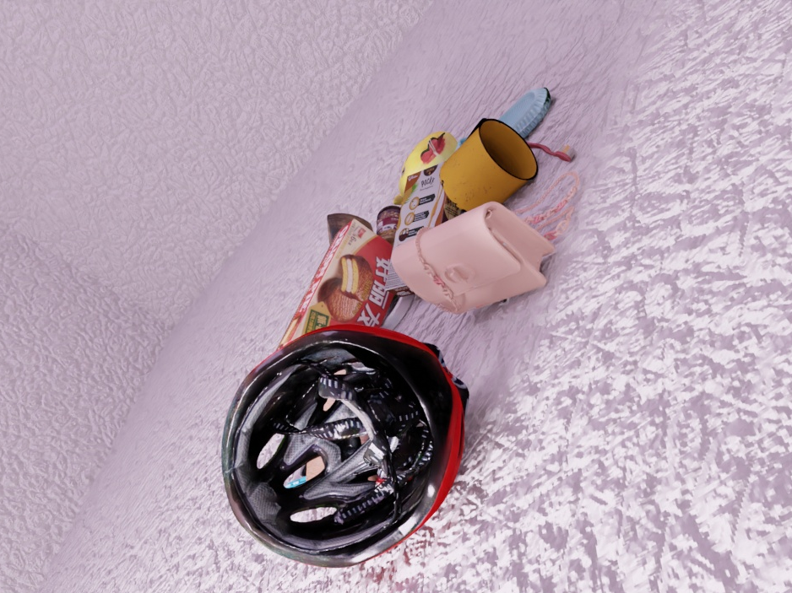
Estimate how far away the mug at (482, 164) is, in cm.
105.0
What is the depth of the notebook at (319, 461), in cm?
94.4
